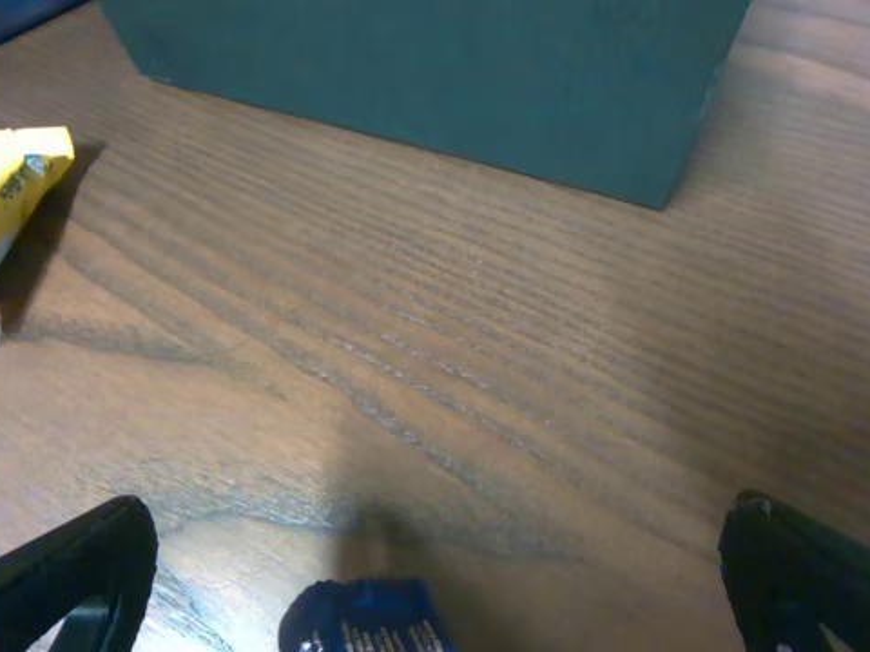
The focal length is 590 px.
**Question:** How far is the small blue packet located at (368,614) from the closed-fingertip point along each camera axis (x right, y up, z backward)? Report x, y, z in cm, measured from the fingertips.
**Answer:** [-1.3, -2.4, -2.4]

